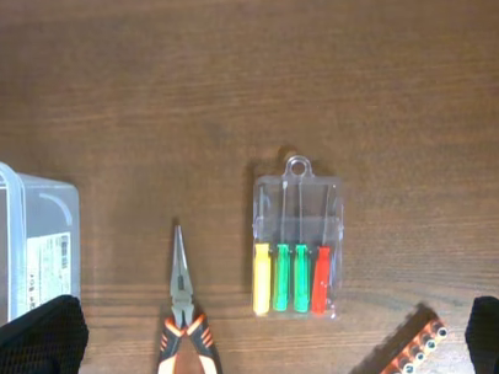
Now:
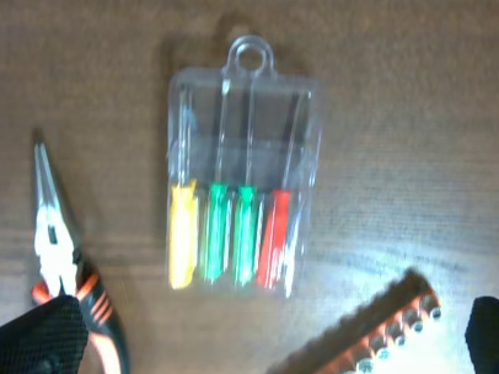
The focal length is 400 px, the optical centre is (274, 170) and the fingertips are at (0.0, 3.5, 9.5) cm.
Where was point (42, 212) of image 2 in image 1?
[175, 268]
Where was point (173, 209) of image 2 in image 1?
[256, 260]
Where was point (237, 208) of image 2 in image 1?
[295, 259]
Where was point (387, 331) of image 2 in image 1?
[410, 351]
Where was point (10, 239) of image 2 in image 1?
[151, 291]
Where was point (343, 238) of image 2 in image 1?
[368, 282]
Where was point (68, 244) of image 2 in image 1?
[189, 289]
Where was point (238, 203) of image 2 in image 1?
[295, 255]
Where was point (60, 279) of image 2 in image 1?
[183, 313]
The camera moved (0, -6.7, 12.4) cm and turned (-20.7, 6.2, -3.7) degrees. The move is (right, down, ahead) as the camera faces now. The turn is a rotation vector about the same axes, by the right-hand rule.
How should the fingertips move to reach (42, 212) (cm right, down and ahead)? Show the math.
In image 1: (175, 268)
Lens distortion: small
Corrected for the turn = (175, 268) rotated by (20.7, -6.2, 3.7) degrees = (128, 114)
Shift in y = 114 - 212 = -98 px
Pixels from centre = 114 - 170 = -56 px
Depth = (focal length * move down - pixels from centre * move ahead) / shift = (400 * (-6.7) - (-56) * 12.4) / (-98) = (-2680 - (-694.4)) / (-98) = -1985.6 / (-98) = 20.3 cm
Right of the camera = (x - centre x) * depth / focal length = (42 - 274) * 20.3 / 400 = -11.8 cm
Down from the camera = (y - centre y) * depth / focal length = (212 - 170) * 20.3 / 400 = 2.1 cm
Offset = (right, down, depth) - fingertips = (-11.8, 2.1, 20.3) - (0.0, 3.5, 9.5) = (-11.8, -1.4, 10.8) cm
Would the fingertips close on that exact spot? no
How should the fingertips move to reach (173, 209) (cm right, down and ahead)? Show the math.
In image 1: (256, 260)
Lens distortion: small
Corrected for the turn = (256, 260) rotated by (20.7, -6.2, 3.7) degrees = (211, 111)
Shift in y = 111 - 209 = -98 px
Pixels from centre = 111 - 170 = -59 px
Depth = (focal length * move down - pixels from centre * move ahead) / shift = (400 * (-6.7) - (-59) * 12.4) / (-98) = (-2680 - (-731.6)) / (-98) = -1948.4 / (-98) = 19.9 cm
Right of the camera = (x - centre x) * depth / focal length = (173 - 274) * 19.9 / 400 = -5.0 cm
Down from the camera = (y - centre y) * depth / focal length = (209 - 170) * 19.9 / 400 = 1.9 cm
Offset = (right, down, depth) - fingertips = (-5.0, 1.9, 19.9) - (0.0, 3.5, 9.5) = (-5.0, -1.6, 10.4) cm
Would the fingertips close on that exact spot? no
